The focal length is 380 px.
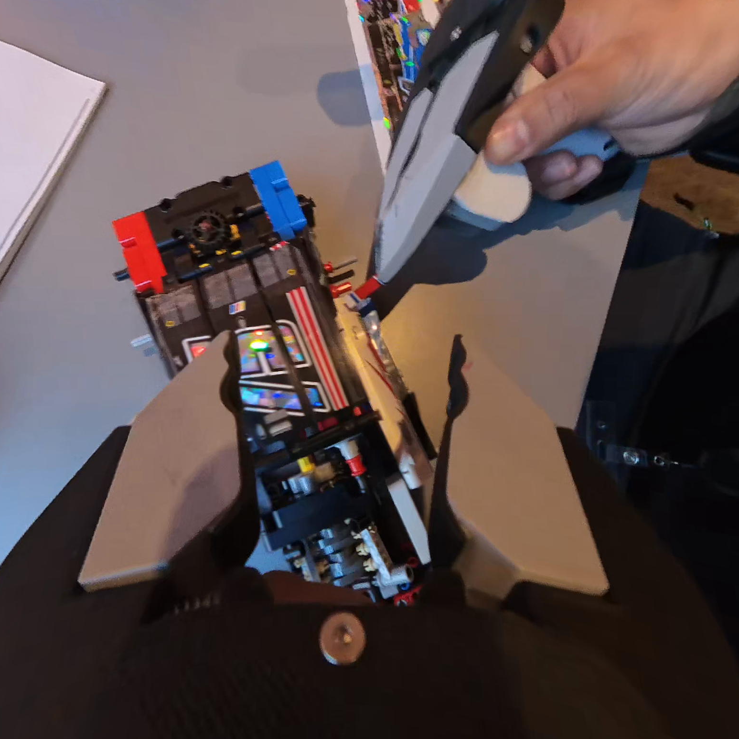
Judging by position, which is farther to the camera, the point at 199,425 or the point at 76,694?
the point at 199,425

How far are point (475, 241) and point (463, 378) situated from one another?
0.546 feet

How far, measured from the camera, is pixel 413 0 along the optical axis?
0.263m

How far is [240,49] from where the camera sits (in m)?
0.251

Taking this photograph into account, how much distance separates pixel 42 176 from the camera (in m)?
0.228

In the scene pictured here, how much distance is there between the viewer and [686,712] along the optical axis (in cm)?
4.9

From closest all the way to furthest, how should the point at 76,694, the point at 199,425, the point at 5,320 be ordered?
the point at 76,694 < the point at 199,425 < the point at 5,320

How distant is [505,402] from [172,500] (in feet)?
0.256

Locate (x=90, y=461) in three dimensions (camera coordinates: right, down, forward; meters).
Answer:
(-0.059, 0.019, 0.077)

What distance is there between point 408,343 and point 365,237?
0.072 m

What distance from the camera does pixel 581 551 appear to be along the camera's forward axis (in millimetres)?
66

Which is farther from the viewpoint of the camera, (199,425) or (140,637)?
(199,425)

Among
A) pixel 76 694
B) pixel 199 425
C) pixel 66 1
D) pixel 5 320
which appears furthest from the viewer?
pixel 66 1

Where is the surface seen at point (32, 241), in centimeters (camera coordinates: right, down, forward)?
(-21.0, -7.9, 22.6)

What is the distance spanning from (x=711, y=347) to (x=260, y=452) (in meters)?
0.320

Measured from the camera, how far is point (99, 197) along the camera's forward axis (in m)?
0.232

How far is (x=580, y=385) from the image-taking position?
239mm

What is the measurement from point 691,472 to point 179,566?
308mm

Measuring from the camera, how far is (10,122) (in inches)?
9.10

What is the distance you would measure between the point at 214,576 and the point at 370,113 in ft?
0.908

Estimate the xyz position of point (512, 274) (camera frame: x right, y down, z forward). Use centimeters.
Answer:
(8.8, -5.9, 24.5)

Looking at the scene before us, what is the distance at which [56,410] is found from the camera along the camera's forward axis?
21.5 cm
